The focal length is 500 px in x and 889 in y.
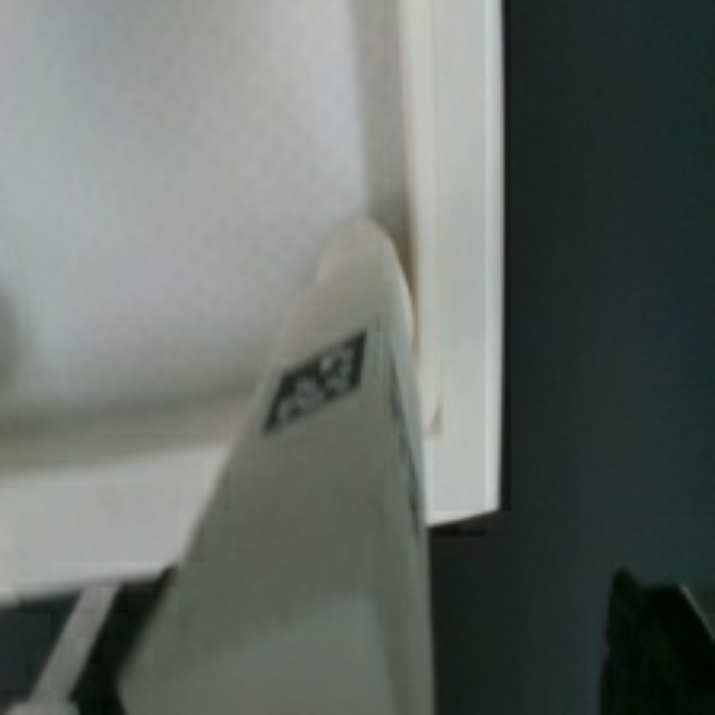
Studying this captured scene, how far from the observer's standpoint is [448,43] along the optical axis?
0.497ft

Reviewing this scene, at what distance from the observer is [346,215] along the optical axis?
186 millimetres

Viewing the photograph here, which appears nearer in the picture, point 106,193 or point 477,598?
point 106,193

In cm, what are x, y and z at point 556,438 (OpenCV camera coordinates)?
(8.2, 2.1, 21.3)

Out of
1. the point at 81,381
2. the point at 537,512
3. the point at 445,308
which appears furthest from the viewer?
the point at 537,512

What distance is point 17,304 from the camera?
185mm

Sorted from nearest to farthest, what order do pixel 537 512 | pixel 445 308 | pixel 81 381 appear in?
pixel 445 308, pixel 81 381, pixel 537 512

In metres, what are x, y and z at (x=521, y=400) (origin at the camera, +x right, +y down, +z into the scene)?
(0.066, 0.011, 0.208)

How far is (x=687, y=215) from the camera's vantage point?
0.197m

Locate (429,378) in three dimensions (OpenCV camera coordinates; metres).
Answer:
(0.023, 0.005, 0.173)

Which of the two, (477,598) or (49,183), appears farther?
(477,598)

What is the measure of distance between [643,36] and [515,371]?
0.269 ft

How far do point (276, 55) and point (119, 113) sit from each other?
55mm

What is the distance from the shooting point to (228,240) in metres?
0.186

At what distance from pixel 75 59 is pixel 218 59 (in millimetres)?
48

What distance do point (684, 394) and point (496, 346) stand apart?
9.9 cm

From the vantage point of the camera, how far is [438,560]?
0.221 metres

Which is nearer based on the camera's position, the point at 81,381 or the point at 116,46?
the point at 116,46

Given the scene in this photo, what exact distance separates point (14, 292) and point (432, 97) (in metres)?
0.154

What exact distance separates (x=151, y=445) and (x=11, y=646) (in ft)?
0.314

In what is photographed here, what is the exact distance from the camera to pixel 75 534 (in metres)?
0.177

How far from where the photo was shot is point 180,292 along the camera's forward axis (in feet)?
0.618

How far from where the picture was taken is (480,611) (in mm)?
228
